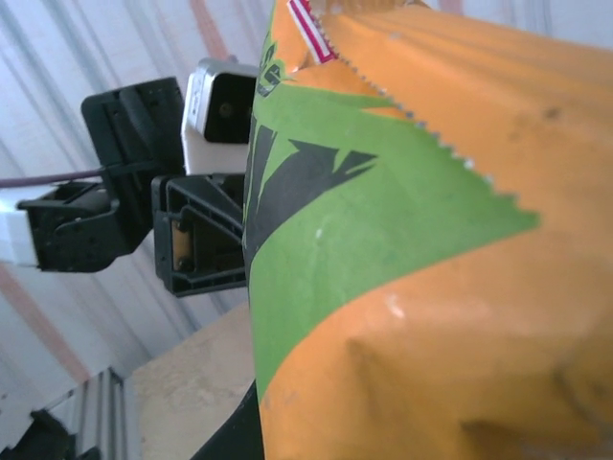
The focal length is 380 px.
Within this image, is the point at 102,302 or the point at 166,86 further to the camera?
the point at 102,302

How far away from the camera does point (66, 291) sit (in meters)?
0.696

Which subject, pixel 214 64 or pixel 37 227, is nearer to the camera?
pixel 214 64

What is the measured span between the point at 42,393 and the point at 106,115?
0.695m

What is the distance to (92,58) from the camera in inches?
24.95

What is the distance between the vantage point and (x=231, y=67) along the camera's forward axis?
0.674ft

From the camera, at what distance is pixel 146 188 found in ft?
0.945

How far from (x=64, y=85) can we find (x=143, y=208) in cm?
48.5

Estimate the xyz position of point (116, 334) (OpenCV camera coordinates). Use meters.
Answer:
(-0.376, 0.215, 0.751)

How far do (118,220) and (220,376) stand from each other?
40.3 cm

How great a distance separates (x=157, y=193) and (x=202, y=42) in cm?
60.1

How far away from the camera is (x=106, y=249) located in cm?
28.8

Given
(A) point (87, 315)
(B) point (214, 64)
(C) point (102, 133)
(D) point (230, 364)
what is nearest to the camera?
(B) point (214, 64)

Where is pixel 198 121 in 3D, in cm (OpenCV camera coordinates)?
(-5.9, -6.0, 21.2)

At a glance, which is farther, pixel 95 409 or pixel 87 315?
pixel 87 315

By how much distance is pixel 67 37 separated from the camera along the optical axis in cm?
61.4

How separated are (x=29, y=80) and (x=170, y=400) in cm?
56.2

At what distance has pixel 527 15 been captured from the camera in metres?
0.496

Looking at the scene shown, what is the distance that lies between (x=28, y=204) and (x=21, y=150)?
1.494 ft

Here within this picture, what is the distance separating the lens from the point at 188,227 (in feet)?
0.693

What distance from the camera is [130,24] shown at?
0.647 metres

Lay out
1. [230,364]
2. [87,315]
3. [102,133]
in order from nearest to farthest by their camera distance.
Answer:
[102,133] < [230,364] < [87,315]

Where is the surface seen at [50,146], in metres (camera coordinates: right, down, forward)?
(-0.432, -0.139, 0.636)
